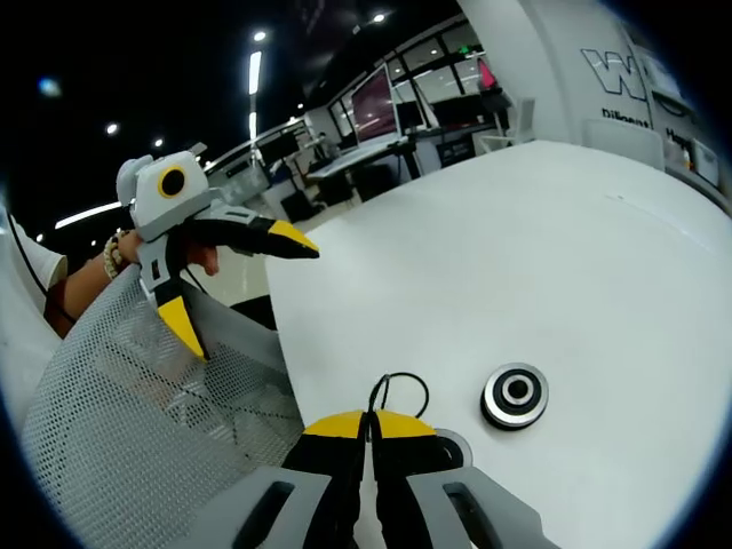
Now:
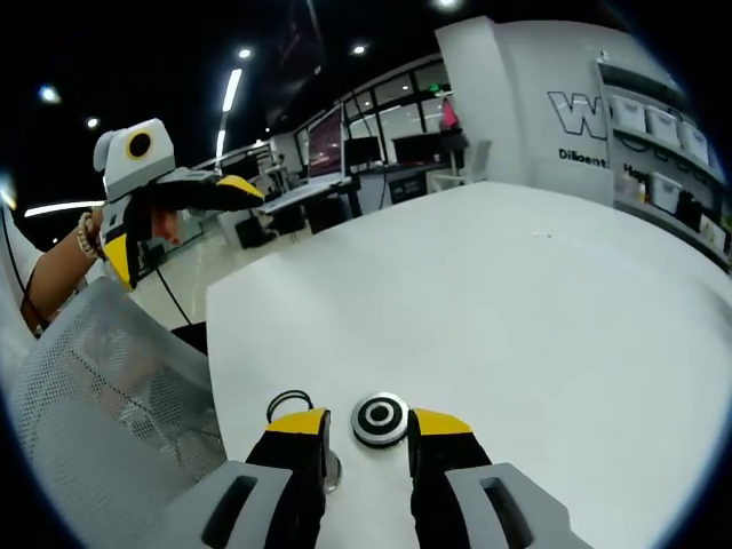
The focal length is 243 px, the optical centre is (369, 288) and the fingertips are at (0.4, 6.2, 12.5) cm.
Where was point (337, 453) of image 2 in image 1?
[461, 434]
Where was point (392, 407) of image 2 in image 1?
[531, 381]
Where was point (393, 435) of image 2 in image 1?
[533, 412]
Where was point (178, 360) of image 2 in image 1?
[241, 339]
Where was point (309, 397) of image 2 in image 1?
[415, 375]
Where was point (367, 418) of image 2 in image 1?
[504, 393]
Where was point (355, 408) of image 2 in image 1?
[487, 382]
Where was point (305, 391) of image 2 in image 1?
[407, 371]
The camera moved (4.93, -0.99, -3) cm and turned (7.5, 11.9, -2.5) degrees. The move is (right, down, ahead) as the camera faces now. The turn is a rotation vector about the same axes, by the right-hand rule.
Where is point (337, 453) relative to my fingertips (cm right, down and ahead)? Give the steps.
Same point in image 1: (461, 434)
Lens distortion: too large to triangulate
Estimated depth ≈ 14.4 cm
Right of the camera ≈ -2.2 cm
Down from the camera ≈ 11.8 cm
From the fingertips = (right, down, depth) - fingertips = (-2.2, 11.8, 14.4) - (0.4, 6.2, 12.5) = (-2.6, 5.6, 1.9) cm
Would closing now pinch that exact spot? no
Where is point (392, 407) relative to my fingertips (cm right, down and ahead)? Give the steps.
Same point in image 1: (531, 381)
Lens distortion: too large to triangulate
Estimated depth ≈ 15.0 cm
Right of the camera ≈ 1.6 cm
Down from the camera ≈ 8.1 cm
From the fingertips = (right, down, depth) - fingertips = (1.6, 8.1, 15.0) - (0.4, 6.2, 12.5) = (1.2, 1.9, 2.5) cm
Would closing now pinch that exact spot? no
